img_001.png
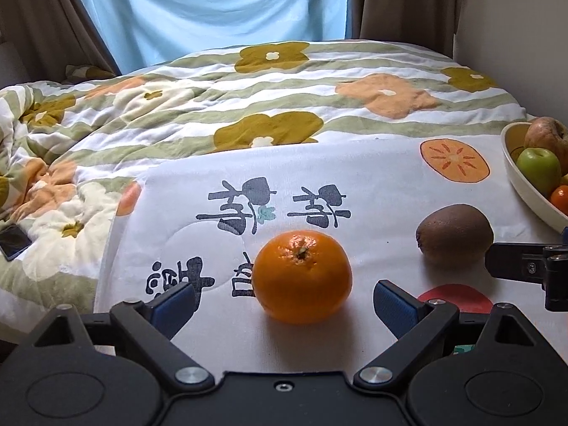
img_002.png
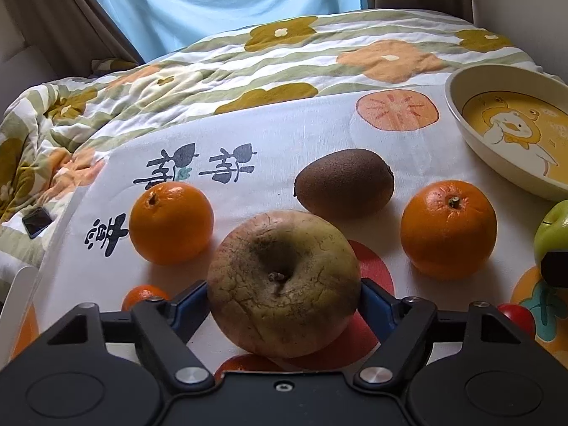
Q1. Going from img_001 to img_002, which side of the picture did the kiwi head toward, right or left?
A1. left

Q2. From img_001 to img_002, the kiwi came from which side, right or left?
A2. right

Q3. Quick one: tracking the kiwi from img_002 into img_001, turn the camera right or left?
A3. right

